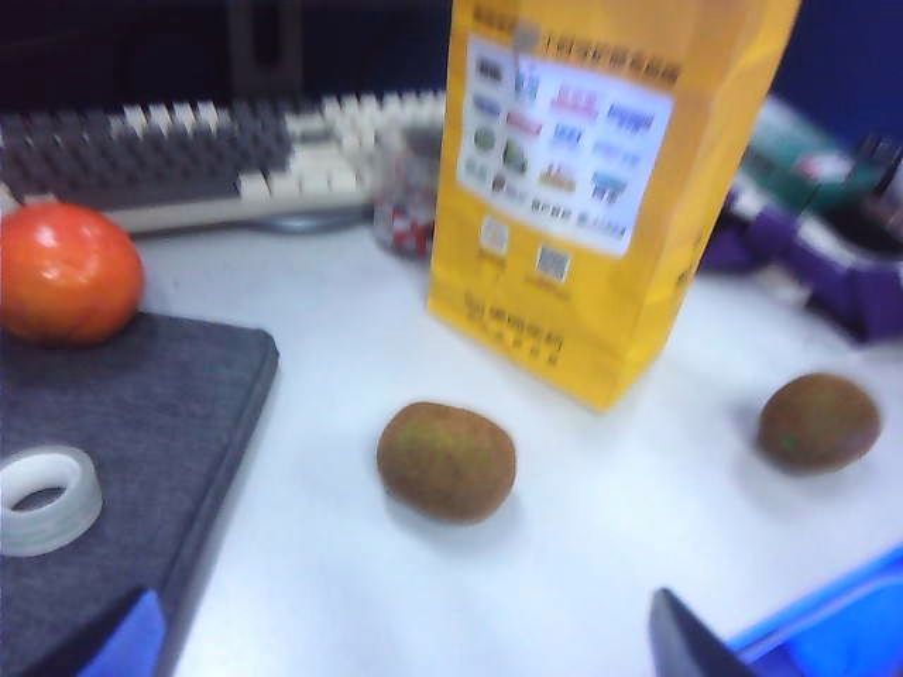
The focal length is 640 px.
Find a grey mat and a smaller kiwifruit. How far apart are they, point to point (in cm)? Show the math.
Grey mat: at (143, 409), depth ≈ 32.6 cm
Smaller kiwifruit: at (447, 460), depth ≈ 29.9 cm
Difference in the image plane ≈ 15.7 cm
Depth difference = 32.6 - 29.9 = 2.7 cm
Total distance = √(difference in the image plane² + depth difference²) = √(15.7² + 2.7²) = 15.9 cm
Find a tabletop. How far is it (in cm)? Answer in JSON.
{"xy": [593, 536], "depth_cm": 33.2}
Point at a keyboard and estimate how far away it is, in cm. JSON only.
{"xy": [213, 157], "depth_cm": 51.6}
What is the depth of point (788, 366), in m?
0.469
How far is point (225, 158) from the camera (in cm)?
51.7
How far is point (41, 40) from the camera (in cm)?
50.3
